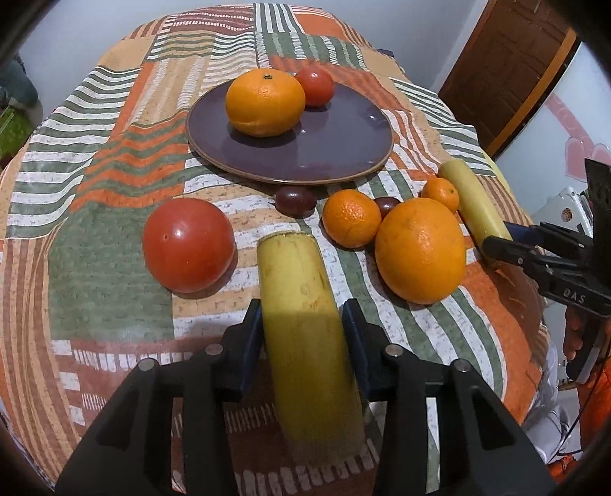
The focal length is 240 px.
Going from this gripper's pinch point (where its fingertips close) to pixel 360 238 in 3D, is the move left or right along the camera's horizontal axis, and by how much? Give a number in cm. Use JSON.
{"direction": "right", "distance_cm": 3.2}

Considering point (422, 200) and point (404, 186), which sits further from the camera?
point (404, 186)

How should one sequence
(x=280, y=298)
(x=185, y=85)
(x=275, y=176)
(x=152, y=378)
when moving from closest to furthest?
(x=152, y=378) < (x=280, y=298) < (x=275, y=176) < (x=185, y=85)

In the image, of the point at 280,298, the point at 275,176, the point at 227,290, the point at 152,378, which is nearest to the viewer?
the point at 152,378

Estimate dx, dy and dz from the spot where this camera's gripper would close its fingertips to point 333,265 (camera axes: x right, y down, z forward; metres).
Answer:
(0.016, -0.023, 0.006)

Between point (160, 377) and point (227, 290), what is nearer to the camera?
point (160, 377)

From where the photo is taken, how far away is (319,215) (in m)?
0.157

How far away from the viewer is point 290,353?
0.086 meters

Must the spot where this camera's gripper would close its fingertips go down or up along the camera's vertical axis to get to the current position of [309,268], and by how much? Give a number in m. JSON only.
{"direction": "up", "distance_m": 0.025}

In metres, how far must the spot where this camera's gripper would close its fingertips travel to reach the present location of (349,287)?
0.027

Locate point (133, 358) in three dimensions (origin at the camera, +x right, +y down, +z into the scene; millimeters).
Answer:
(-89, 58, 86)

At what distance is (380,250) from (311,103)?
176mm

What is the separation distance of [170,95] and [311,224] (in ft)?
0.798

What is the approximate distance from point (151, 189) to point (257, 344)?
141 mm

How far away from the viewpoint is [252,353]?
0.081 metres

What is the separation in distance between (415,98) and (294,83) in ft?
0.878

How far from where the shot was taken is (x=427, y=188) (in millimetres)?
165

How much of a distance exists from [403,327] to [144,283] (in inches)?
5.98

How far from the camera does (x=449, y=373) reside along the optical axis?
6.1 cm

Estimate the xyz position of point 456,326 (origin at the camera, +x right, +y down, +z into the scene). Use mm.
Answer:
(95, 51, 121)

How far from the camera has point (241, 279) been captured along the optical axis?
0.126 m

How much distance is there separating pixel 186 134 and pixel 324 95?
0.457 feet

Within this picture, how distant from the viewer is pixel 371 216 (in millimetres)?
134

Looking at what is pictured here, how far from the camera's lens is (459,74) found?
1284mm

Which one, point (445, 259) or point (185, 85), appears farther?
point (185, 85)

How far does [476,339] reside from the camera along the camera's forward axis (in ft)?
0.370

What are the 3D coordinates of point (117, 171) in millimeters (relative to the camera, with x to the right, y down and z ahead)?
(-159, -63, 142)
